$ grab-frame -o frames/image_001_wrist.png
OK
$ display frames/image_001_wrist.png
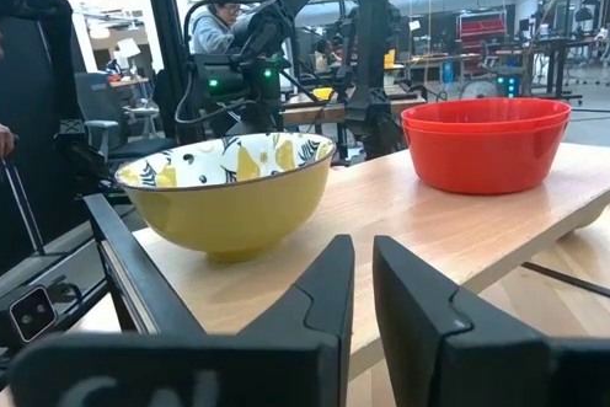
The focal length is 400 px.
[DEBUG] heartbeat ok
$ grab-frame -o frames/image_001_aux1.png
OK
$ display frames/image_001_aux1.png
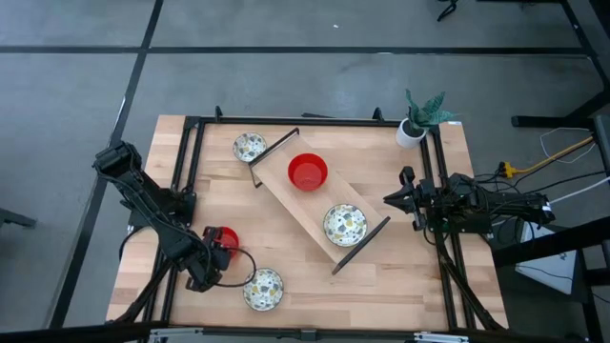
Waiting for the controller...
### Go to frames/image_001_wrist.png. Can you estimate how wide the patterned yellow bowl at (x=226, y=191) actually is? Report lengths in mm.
Somewhere near 92 millimetres.

